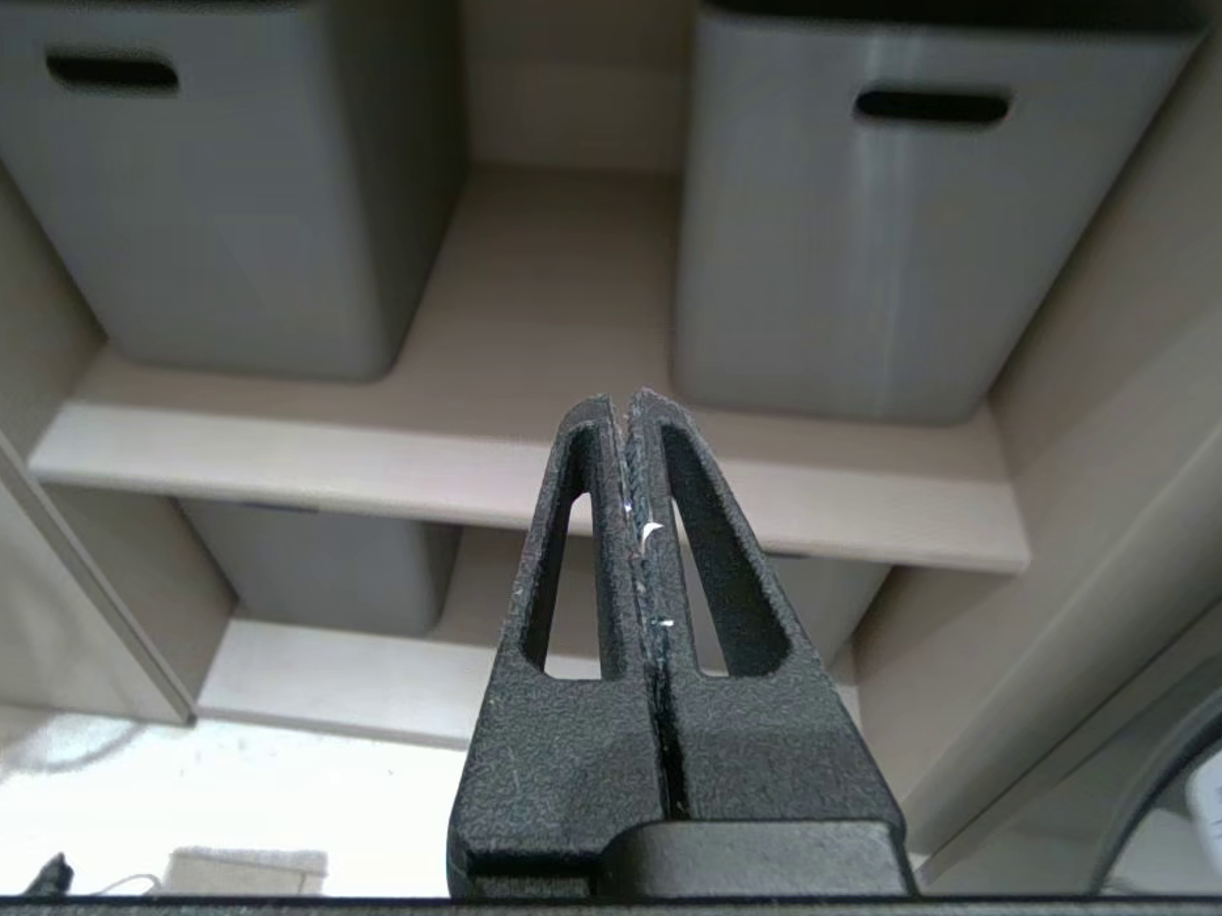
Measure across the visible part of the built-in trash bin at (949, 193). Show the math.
True span ≈ 23.2 cm
Edges: (685, 177), (1098, 202)
Span in pixels = sqrt((1098 - 685)^2 + (202 - 177)^2) = 414 px
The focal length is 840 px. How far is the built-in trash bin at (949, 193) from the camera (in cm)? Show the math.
Distance = focal length * true span / span in pixels = 840 * 23.2 / 414 = 47.1 cm
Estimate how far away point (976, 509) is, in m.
0.584
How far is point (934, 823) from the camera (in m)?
0.791
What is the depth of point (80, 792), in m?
0.898
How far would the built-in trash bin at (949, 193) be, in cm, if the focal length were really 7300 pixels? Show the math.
Distance = focal length * true span / span in pixels = 7300 * 23.2 / 414 = 409.1 cm
